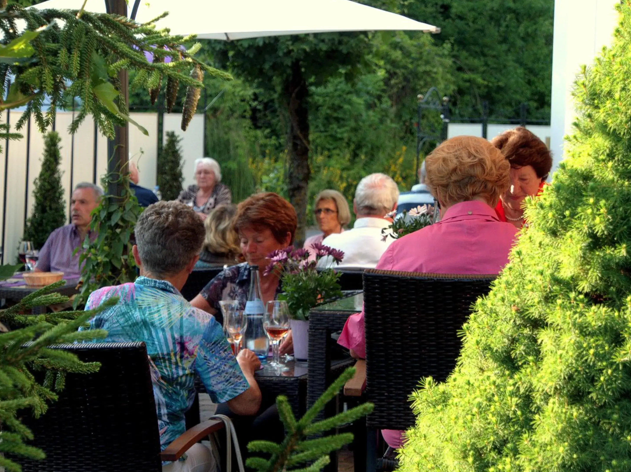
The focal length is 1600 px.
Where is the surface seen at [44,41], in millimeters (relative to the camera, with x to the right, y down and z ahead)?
(-384, -275, 2271)

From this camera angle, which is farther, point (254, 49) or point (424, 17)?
point (424, 17)

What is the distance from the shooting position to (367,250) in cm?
949

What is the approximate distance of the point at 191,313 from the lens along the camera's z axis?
484cm

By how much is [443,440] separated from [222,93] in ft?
94.5

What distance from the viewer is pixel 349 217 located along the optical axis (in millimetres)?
13382

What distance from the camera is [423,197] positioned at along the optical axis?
13319 millimetres

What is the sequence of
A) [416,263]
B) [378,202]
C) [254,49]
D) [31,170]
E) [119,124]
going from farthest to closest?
[31,170]
[254,49]
[378,202]
[416,263]
[119,124]

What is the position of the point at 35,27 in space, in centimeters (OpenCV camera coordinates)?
(-41, -31, 235)

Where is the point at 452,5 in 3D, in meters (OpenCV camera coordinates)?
(3.43, -5.77, 40.08)

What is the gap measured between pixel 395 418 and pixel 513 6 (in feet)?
118

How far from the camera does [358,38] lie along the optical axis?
15.8 m

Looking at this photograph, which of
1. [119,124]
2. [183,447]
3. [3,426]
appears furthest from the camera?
[183,447]

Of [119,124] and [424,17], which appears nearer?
[119,124]

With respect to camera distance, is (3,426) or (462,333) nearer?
(462,333)

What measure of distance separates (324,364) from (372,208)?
5.11 metres

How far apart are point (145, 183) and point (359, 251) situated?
42.1ft

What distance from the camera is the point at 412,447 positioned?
9.54 ft

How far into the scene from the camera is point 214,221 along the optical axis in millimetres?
9633

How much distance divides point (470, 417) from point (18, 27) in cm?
122

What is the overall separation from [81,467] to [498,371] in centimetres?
187

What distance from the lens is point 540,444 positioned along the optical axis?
2.40 m

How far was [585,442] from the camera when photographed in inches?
93.2
